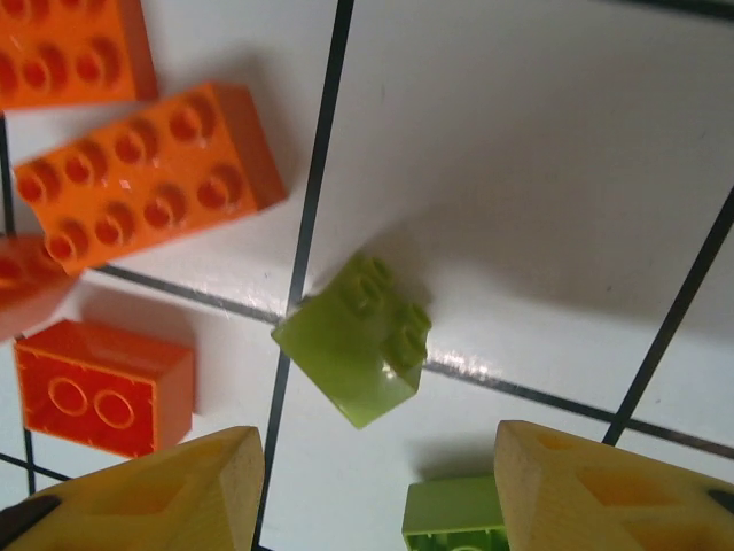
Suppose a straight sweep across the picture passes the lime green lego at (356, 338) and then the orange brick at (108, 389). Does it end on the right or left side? left
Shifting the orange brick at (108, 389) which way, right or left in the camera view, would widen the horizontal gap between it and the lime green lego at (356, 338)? left
